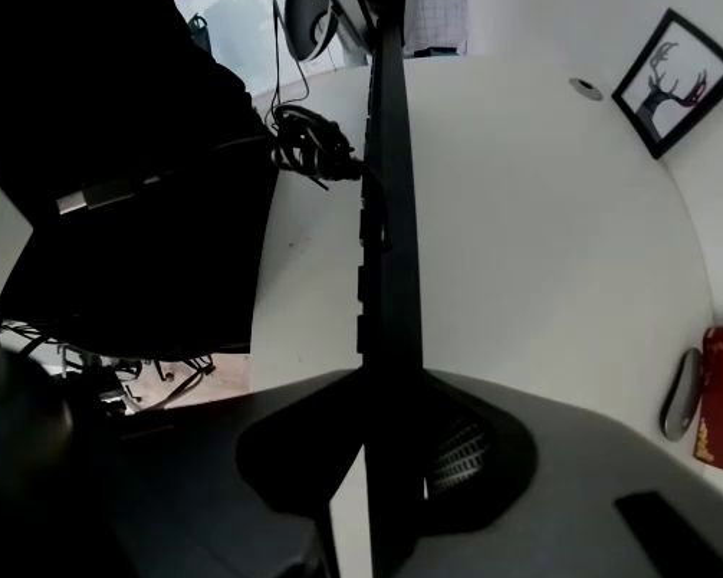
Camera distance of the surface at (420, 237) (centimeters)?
20.2 cm

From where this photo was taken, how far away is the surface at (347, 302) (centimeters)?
21.1 cm

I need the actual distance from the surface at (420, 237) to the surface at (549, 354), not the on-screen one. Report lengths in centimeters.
16.3 cm

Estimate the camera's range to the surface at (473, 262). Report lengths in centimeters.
18.2 cm

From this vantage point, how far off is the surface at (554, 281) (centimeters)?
15.5 cm

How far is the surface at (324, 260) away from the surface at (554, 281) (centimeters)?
22.9 cm

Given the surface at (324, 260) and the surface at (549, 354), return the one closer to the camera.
The surface at (549, 354)

